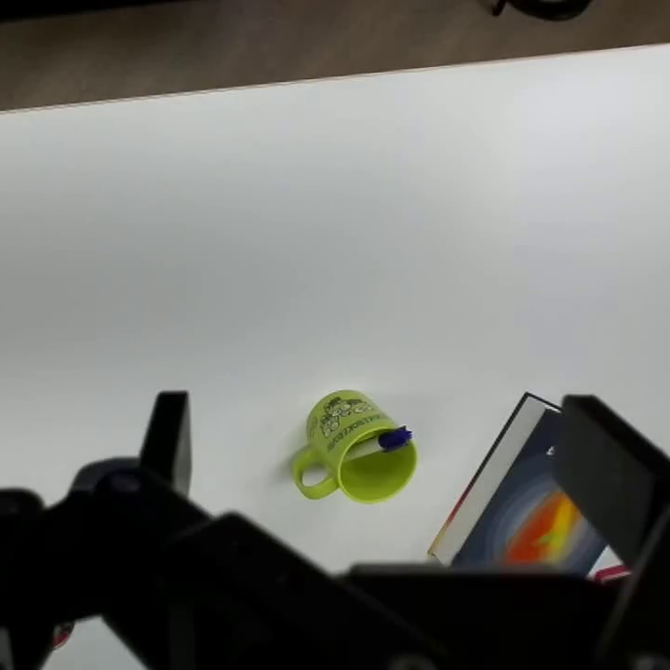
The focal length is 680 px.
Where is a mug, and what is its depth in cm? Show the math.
Location: (346, 420)
Edge pixels: (306, 435), (413, 471)
Span in the image = sqrt((413 - 306)**2 + (471 - 435)**2) = 113 px
Actual span ~ 11.7 cm
Distance from the camera = focal length * actual span / span in the image = 680 * 11.7 / 113 = 70.4 cm
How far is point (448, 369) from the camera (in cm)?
78.0
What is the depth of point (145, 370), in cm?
68.1
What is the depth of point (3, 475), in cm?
67.9
